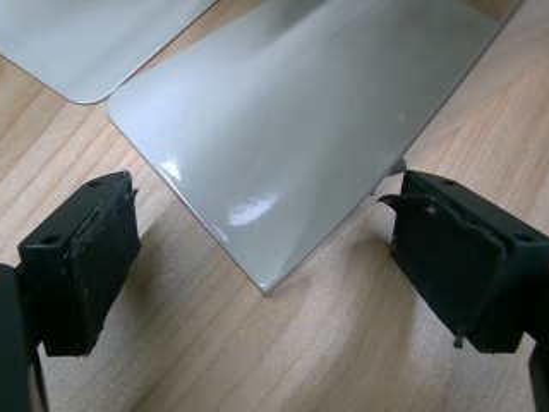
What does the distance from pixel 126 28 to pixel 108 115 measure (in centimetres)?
4.1

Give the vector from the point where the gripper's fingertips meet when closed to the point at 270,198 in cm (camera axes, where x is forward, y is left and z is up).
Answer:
(-0.2, 0.1, 0.9)

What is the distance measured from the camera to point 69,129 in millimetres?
115

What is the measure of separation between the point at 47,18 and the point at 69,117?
51 mm

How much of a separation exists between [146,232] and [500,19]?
0.503 feet

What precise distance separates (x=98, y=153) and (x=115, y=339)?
0.057 meters

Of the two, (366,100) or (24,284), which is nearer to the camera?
(24,284)

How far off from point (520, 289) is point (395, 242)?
0.039 m

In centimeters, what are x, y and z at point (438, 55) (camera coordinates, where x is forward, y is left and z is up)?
(13.9, -5.9, 5.4)

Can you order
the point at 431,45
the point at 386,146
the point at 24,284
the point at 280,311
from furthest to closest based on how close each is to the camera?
the point at 431,45 → the point at 386,146 → the point at 280,311 → the point at 24,284

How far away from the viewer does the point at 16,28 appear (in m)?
0.131

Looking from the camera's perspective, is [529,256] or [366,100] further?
[366,100]

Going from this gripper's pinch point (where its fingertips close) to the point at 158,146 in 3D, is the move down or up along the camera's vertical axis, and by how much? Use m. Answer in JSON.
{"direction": "up", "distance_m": 0.025}

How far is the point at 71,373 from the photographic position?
0.086 metres

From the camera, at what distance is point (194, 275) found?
0.324 ft

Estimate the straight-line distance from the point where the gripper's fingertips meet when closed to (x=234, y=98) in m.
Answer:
0.046

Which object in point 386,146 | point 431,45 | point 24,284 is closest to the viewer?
point 24,284

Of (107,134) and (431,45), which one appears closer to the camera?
(107,134)

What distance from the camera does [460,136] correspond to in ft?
0.412

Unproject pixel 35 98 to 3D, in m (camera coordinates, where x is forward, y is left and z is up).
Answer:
(0.118, 0.081, 0.037)

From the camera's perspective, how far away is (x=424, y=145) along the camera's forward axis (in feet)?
0.402

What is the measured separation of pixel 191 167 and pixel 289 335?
0.184ft

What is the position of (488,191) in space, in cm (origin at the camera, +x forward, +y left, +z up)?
(11.7, -6.4, 0.4)

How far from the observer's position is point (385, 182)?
0.367 ft

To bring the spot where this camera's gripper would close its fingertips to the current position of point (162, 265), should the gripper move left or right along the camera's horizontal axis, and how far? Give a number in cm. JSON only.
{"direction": "left", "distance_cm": 3.0}

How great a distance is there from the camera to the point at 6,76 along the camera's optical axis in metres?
0.121

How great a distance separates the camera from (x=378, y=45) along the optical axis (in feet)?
0.450
